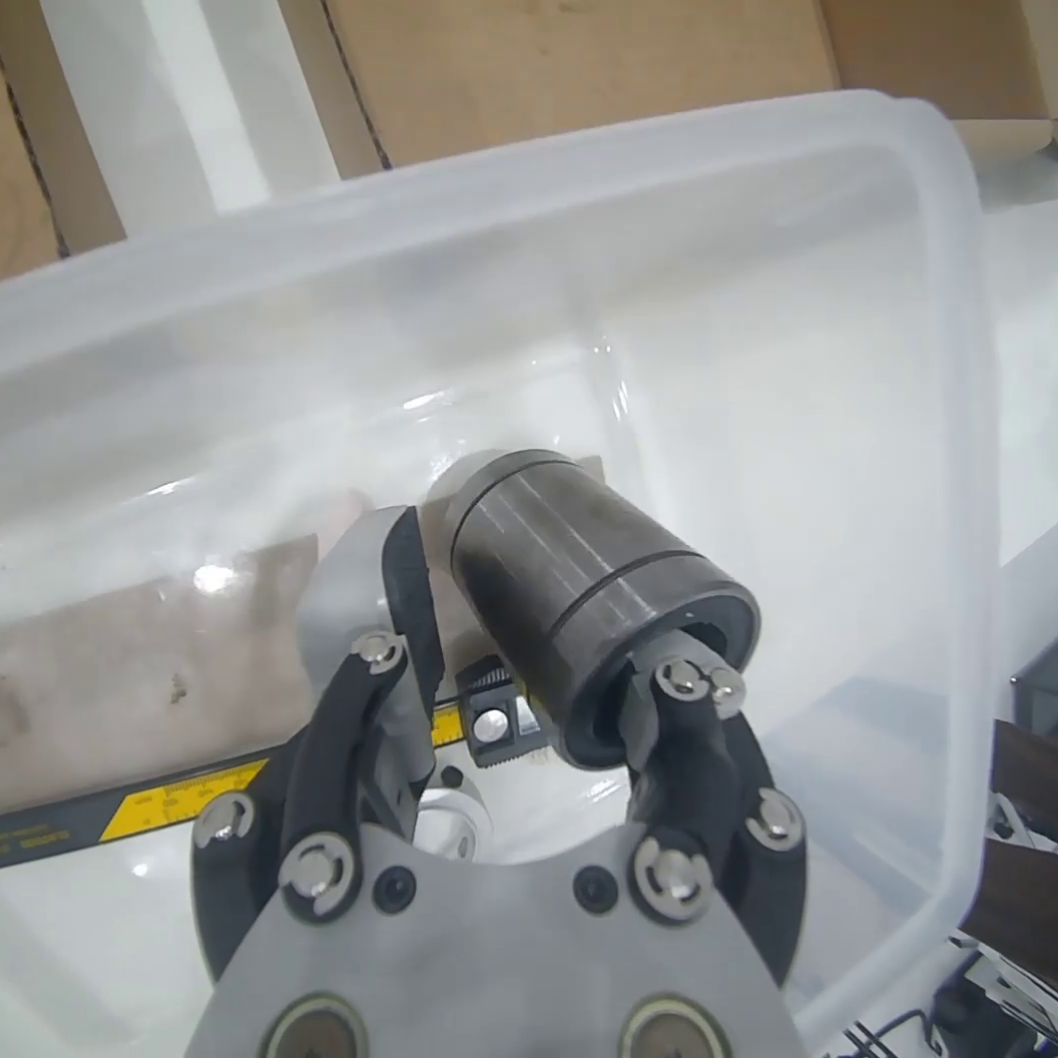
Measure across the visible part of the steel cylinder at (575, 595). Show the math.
True span ≈ 4.7 cm
Endpoints: (502, 654), (662, 527)
Apparent span = sqrt((662 - 502)^2 + (654 - 527)^2) = 204 px
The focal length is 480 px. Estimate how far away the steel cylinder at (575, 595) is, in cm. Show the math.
Depth = focal length * true span / apparent span = 480 * 4.7 / 204 = 11.1 cm
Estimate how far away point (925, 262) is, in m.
0.078
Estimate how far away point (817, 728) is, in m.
0.229
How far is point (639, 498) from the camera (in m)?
0.178
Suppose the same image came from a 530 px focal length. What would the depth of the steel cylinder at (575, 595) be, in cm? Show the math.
Depth = focal length * true span / apparent span = 530 * 4.7 / 204 = 12.2 cm
